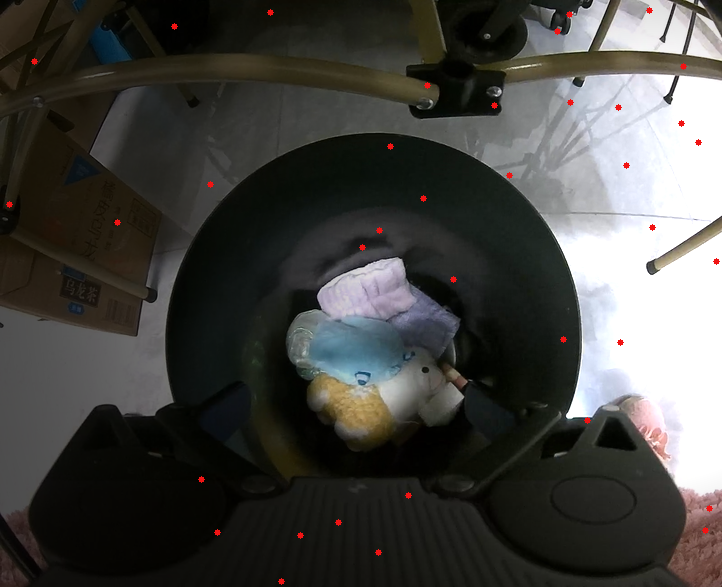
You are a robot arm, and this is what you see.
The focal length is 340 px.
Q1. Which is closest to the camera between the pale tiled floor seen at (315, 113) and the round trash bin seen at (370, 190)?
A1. The round trash bin.

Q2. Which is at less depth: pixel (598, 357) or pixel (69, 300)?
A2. Pixel (69, 300).

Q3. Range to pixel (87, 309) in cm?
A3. 34.9 cm.

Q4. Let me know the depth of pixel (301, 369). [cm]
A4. 32.9 cm.

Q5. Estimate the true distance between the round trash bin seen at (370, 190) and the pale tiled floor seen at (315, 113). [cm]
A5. 39.7 cm.

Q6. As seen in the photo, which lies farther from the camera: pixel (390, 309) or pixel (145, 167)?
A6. Pixel (145, 167).

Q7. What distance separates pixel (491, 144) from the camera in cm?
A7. 47.2 cm.

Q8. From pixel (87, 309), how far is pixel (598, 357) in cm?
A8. 71.3 cm.

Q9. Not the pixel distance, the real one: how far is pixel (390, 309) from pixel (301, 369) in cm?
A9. 10.8 cm.

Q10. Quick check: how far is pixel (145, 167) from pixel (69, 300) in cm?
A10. 35.8 cm.

